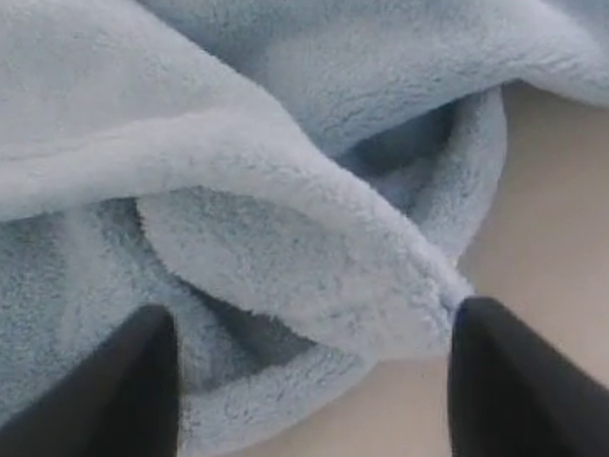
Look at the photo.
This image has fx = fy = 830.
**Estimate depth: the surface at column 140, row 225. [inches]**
About 9.2in from the camera.

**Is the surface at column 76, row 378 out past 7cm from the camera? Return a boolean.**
true

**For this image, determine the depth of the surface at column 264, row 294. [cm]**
21.0cm from the camera.

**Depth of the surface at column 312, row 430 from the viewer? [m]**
0.239m, roughly.

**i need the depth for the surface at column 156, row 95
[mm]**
The surface at column 156, row 95 sits about 217mm away.

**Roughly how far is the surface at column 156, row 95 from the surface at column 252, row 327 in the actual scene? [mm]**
Roughly 70mm in a straight line.

